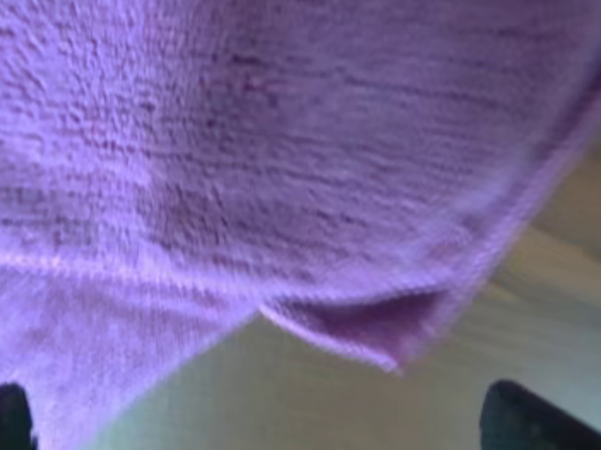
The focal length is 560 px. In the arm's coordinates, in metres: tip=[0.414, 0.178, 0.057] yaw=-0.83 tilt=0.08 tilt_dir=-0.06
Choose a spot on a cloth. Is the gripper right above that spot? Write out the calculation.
Cloth: at (119, 132)
Spot straight below the gripper: (237, 273)
Offset right in the image ~ -0.029 m
Offset up in the image ~ 0.038 m
Image right, in the arm's axes = (cos(yaw), sin(yaw)) = (cos(-0.83), sin(-0.83)) = (0.675, -0.738)
Image up, in the arm's axes = (-sin(yaw), cos(yaw)) = (0.738, 0.675)
Move = offset right * image right + offset up * image up = -0.029 * (0.675, -0.738) + 0.038 * (0.738, 0.675) = (0.008, 0.047) m
New position = tip + move = (0.414, 0.178) + (0.008, 0.047) = (0.422, 0.225) m
Distance to move = sqrt(0.008**2 + 0.047**2) = 0.048 m
Lined up (within 0.02 m)? 0.048 >= 0.02, so no
